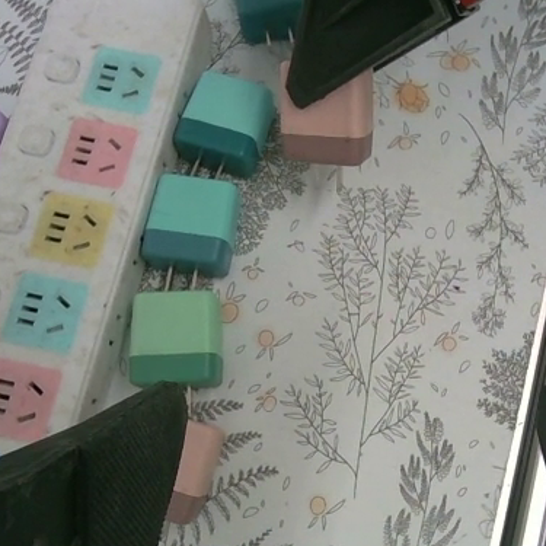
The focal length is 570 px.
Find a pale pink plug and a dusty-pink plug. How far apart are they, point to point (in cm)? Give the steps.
Pale pink plug: at (195, 471), depth ≈ 26.0 cm
Dusty-pink plug: at (326, 120), depth ≈ 26.0 cm
Offset in the image plane ≈ 17.1 cm
Depth offset = 26.0 − 26.0 = 0.0 cm
Total distance = √(offset in the image plane² + depth offset²) = √(17.1² + 0.0²) = 17.1 cm
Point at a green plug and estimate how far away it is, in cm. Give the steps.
Pixel: (173, 339)
Opposite edges: (130, 339), (222, 339)
Size in pixels = 222 − 130 = 92 px
Actual size ≈ 4.3 cm
Depth = focal length × actual size / size in pixels = 570 × 4.3 / 92 = 26.6 cm
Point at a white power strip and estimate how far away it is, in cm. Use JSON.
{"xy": [32, 222], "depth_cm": 27.5}
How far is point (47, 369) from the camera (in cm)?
26.1
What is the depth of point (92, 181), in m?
0.281
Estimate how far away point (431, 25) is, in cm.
21.6
